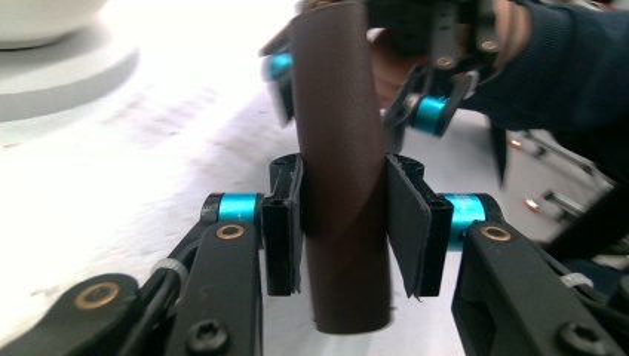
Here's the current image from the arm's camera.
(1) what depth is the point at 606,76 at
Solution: Approx. 0.23m
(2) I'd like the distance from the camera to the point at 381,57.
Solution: Approx. 0.21m
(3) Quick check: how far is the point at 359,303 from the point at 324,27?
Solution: Approx. 0.08m
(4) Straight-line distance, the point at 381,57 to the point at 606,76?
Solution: Approx. 0.16m
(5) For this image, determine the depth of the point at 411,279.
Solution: Approx. 0.08m
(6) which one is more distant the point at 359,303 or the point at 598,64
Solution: The point at 598,64
